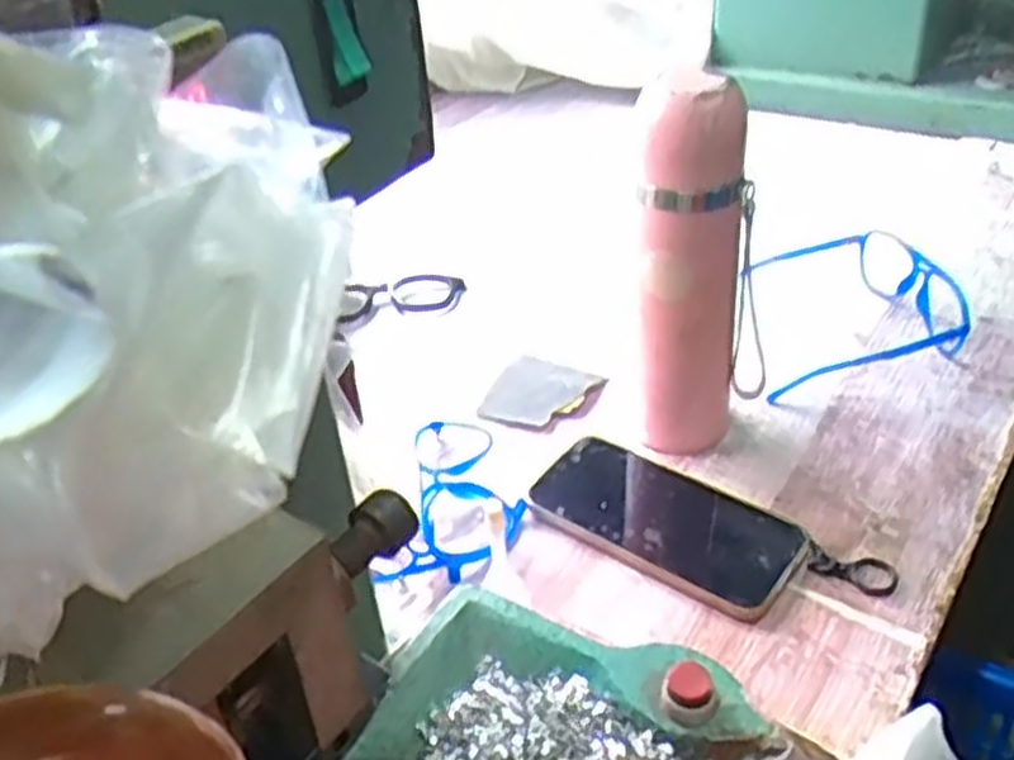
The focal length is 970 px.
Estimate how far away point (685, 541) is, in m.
0.573
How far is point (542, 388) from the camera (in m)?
0.692
